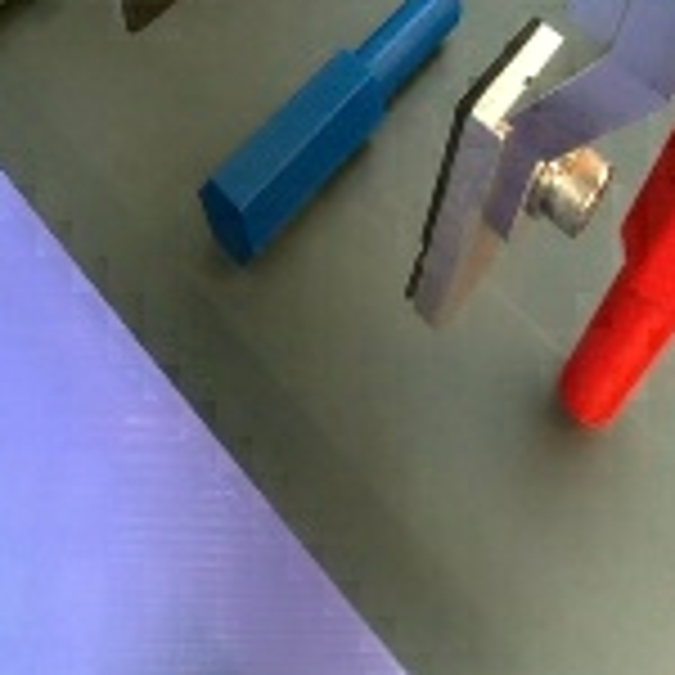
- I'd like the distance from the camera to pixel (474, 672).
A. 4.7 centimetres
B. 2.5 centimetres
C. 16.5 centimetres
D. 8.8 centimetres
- C.
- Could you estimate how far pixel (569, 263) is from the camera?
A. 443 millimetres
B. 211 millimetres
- B.
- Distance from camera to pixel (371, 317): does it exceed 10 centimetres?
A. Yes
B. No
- A.
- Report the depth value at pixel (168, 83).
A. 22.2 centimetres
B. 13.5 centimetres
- A.
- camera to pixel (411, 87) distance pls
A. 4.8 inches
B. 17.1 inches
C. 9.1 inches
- C.
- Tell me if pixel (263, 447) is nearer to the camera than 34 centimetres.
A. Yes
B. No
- A.
